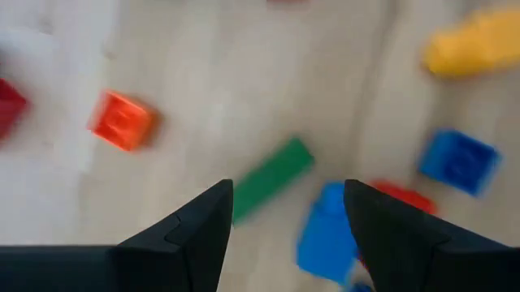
A person stands across from the camera looking straight at it. To that person, is the green bar at pixel (280,169) on the left or right side of the small blue brick at pixel (461,161)?
[A] left
[B] right
[B]

If I flick the small blue brick at pixel (461,161) sideways toward whichever left-or-right border of the image is closest, does it go right or left?
[A] left
[B] right
[B]

